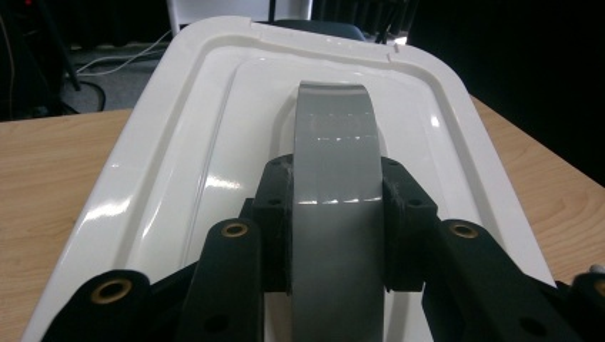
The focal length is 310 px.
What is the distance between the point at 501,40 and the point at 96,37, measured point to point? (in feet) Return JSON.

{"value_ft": 6.9}

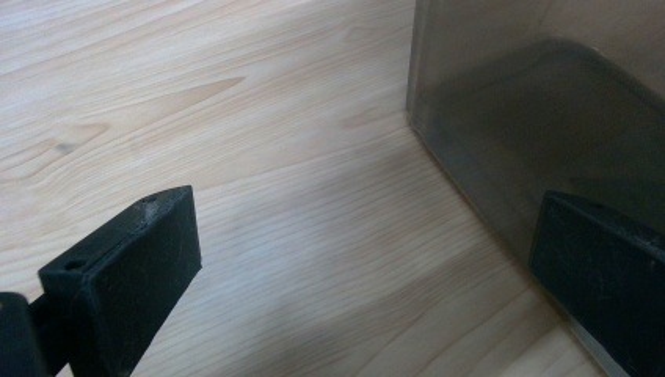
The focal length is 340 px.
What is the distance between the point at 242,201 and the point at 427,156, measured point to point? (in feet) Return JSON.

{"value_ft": 0.3}

